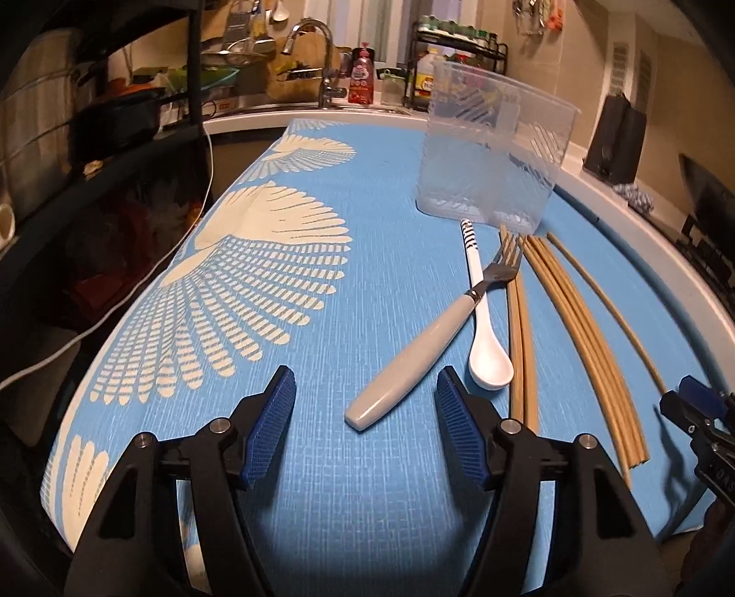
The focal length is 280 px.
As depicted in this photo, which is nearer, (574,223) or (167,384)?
(167,384)

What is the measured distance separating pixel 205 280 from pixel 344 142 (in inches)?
16.75

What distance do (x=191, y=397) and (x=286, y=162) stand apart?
347 millimetres

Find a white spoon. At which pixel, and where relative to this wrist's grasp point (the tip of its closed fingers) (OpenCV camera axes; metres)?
[489,367], offset (0.059, -0.002, -0.006)

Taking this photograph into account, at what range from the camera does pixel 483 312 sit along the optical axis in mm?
160

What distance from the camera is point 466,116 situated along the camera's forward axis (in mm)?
202

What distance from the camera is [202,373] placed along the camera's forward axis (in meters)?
0.119

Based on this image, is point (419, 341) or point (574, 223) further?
point (574, 223)

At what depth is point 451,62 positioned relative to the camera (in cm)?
16.7

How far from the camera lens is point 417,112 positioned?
80.7cm

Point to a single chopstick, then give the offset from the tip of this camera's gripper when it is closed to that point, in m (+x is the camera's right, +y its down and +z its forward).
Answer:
(611, 307), offset (0.217, -0.027, 0.052)

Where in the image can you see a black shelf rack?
(195, 69)

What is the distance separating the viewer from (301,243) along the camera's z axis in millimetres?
209

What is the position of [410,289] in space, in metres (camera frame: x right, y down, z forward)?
(0.028, -0.006, 0.181)

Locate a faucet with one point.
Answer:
(328, 51)

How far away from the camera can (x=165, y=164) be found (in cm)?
55.6

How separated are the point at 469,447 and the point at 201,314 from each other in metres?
0.151

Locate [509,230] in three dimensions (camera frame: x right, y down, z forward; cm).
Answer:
(15.1, -7.3, 26.8)

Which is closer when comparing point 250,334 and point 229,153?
point 250,334

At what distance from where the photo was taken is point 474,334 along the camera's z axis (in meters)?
0.152

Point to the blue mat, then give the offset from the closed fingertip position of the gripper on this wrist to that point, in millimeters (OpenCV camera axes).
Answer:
[367,193], offset (0, -149, 162)

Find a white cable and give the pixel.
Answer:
(137, 285)

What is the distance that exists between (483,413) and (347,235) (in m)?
0.175
